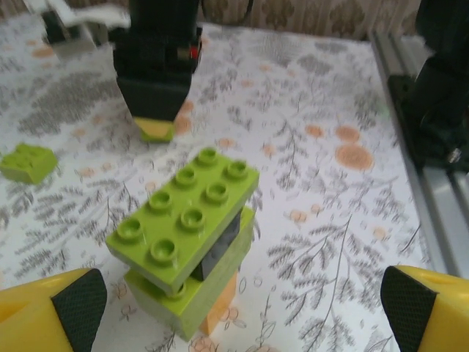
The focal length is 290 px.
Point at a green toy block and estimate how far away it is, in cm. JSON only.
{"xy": [165, 238], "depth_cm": 9.9}
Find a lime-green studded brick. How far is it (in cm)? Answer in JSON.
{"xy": [183, 311], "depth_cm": 11.6}
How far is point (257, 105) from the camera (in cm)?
36.8
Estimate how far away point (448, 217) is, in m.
0.25
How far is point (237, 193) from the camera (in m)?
0.12
